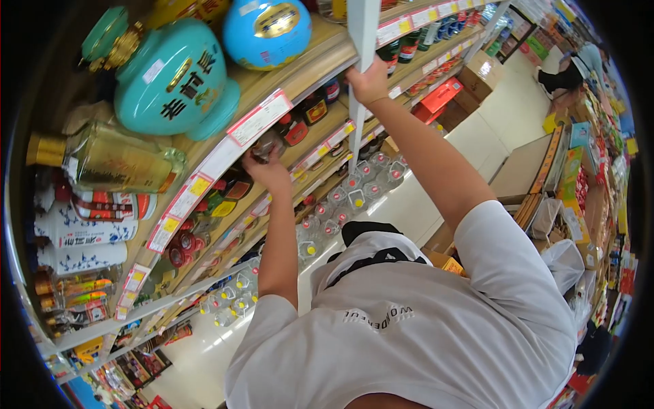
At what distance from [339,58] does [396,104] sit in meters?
0.128

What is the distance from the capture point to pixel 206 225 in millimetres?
489

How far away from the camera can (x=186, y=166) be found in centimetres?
24.8

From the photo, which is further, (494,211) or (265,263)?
(265,263)

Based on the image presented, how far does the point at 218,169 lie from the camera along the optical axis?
0.268 meters

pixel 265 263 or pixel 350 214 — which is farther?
pixel 350 214

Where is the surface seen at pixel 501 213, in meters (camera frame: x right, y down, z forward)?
(0.211, 0.009, 0.186)

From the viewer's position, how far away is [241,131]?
250mm

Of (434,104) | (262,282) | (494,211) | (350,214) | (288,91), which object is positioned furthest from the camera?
(350,214)

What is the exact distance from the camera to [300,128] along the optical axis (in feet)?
1.574

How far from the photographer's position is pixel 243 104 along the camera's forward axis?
243 mm

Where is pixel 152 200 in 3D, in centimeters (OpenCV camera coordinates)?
(-26.8, -0.8, 24.2)

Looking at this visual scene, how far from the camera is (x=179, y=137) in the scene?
0.846 feet

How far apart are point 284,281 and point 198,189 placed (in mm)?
270

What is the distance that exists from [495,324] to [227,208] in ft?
1.927

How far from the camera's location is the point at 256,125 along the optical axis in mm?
259

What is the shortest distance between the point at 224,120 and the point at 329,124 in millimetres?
348

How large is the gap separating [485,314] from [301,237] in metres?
1.254

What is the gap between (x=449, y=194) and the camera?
260 mm

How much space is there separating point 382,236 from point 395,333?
0.368 meters

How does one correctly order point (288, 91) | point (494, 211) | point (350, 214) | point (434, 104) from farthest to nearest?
point (350, 214), point (434, 104), point (288, 91), point (494, 211)

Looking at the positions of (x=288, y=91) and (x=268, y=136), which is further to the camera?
(x=268, y=136)

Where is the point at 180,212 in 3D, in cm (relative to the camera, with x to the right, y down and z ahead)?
(-22.5, 1.0, 27.0)
